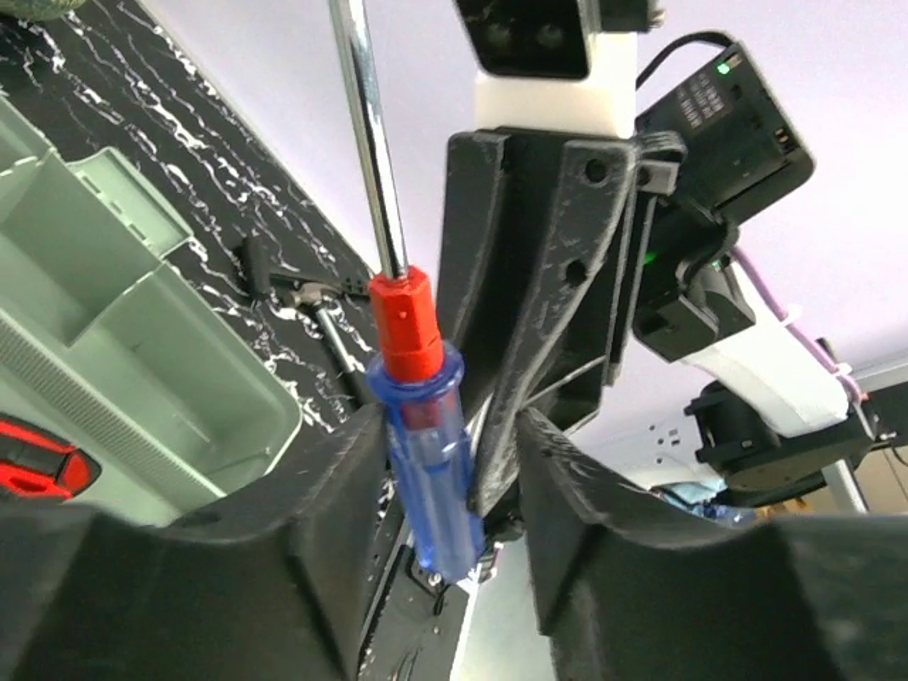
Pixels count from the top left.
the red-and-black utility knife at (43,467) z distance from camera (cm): 27.8
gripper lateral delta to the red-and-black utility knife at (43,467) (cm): 20.9 left
